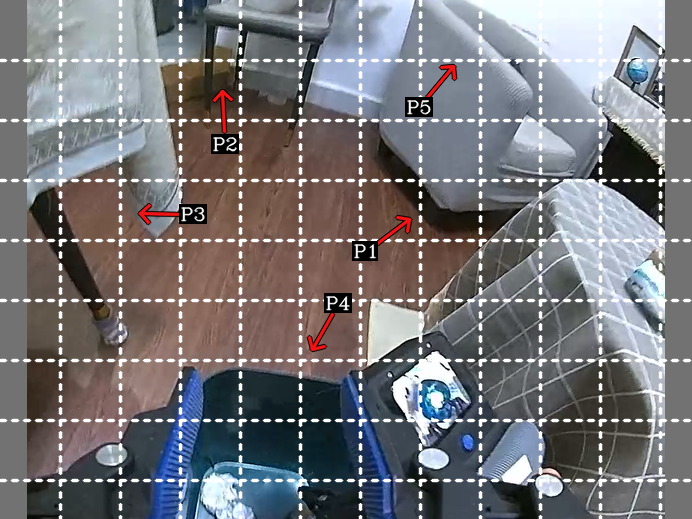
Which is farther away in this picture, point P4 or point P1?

Point P1

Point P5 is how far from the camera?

102.3 centimeters

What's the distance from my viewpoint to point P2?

160.7 centimeters

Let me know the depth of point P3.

47.5 centimeters

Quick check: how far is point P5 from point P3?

93.0 centimeters

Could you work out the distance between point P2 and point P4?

130.7 centimeters

